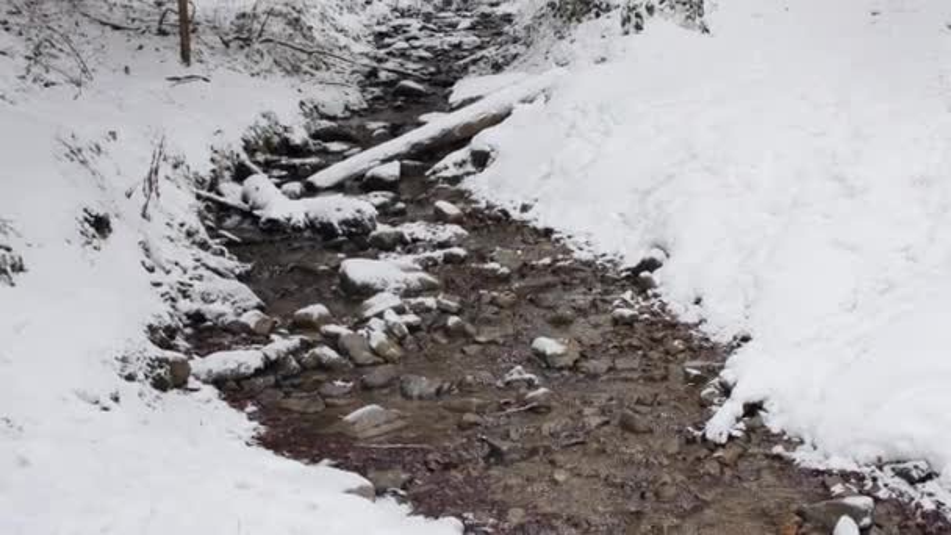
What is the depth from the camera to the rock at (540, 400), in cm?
695.3
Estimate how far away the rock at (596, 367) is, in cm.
750.0
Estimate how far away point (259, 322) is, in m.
8.008
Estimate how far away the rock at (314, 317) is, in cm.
818.8
